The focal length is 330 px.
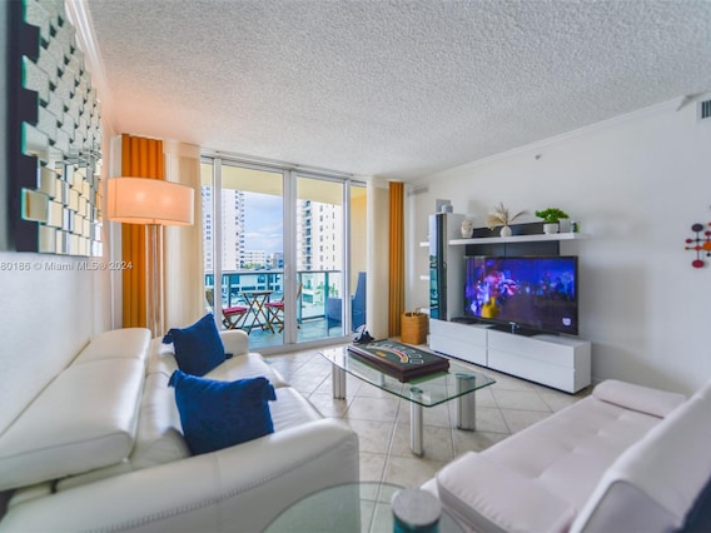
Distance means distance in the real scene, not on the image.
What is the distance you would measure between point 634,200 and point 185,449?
3466 mm

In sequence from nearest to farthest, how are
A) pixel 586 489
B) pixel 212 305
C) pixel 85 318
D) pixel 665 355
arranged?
1. pixel 586 489
2. pixel 85 318
3. pixel 665 355
4. pixel 212 305

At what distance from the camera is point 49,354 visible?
132 cm

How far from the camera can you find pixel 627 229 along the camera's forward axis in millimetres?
2664

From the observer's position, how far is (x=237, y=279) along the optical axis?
4283 mm

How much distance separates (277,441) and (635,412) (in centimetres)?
168

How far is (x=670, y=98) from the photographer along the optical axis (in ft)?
7.61

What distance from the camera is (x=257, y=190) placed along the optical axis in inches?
163

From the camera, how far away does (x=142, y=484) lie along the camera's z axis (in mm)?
885

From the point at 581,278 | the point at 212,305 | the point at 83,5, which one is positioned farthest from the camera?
the point at 212,305

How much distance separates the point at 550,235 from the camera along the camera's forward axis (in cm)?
288

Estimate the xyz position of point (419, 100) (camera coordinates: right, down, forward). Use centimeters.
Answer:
(50, -126, 246)

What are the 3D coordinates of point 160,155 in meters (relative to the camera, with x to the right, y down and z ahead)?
(-1.90, -1.09, 3.32)

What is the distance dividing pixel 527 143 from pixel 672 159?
121 centimetres

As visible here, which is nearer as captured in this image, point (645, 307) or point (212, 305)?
point (645, 307)

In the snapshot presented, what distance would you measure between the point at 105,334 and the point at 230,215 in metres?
2.14

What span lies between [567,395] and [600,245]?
53.7 inches

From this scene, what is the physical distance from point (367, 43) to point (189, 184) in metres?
2.43

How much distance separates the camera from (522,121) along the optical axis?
280cm

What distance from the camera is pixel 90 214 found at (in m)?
1.83

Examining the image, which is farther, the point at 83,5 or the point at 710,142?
the point at 710,142

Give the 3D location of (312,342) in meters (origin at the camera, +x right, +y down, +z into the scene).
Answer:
(-0.55, 0.99, 4.33)
